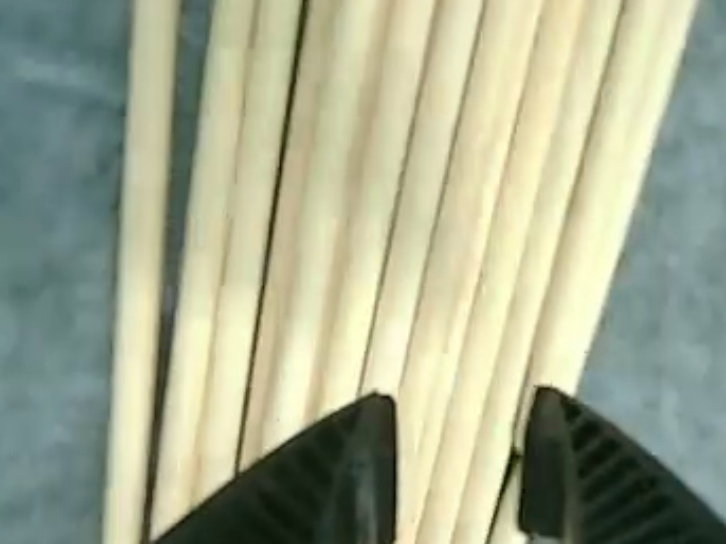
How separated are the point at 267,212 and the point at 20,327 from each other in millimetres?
42

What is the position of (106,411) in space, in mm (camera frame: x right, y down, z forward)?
(-41, 23, 162)

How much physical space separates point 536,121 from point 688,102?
0.027 m

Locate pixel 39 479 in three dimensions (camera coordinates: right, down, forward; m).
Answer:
(-0.052, 0.033, 0.162)

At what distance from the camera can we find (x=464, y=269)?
151 mm

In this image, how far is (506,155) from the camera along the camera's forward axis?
0.150 metres

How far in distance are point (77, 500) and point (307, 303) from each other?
0.051 meters

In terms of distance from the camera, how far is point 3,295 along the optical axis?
15.8 cm

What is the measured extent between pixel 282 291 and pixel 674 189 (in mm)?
67

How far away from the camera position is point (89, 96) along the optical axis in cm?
15.3

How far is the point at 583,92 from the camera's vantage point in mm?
147

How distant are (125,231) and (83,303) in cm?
1.4

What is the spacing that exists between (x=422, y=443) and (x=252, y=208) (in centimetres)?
4.7

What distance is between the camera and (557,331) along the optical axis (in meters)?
0.158

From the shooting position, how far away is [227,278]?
0.153m

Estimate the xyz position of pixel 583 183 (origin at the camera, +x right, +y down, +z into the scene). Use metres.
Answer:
(0.036, -0.014, 0.151)

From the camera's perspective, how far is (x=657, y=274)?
0.158 meters

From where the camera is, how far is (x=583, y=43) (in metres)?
0.146
